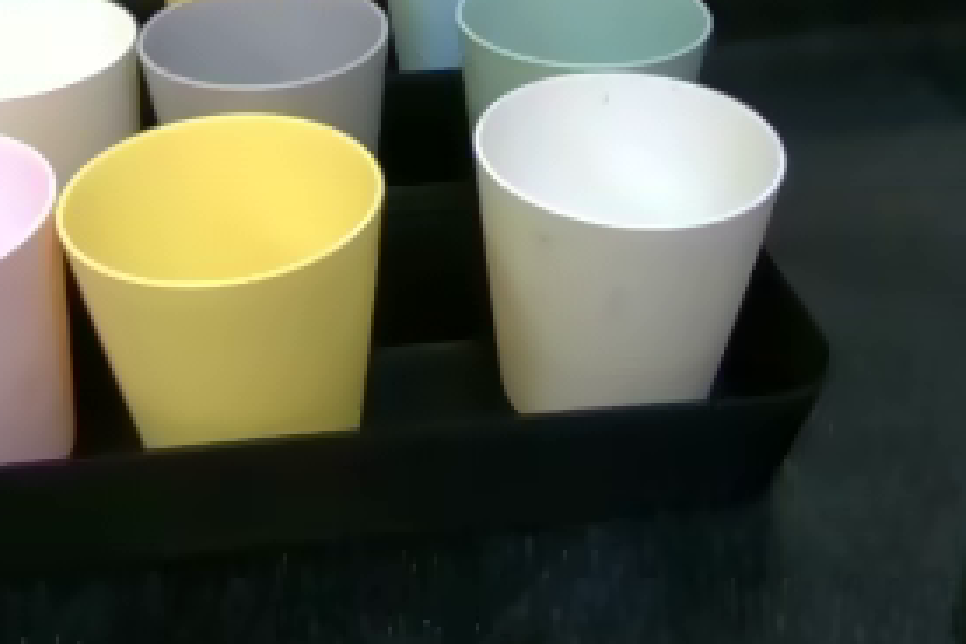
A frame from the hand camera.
Which is horizontally closer to the image's right edge, the white cup at column 635, row 162 or the yellow cup at column 222, row 211? the white cup
Suppose the white cup at column 635, row 162 is pushed on its right side, camera view. Does it slide toward the yellow cup at column 222, row 211? yes
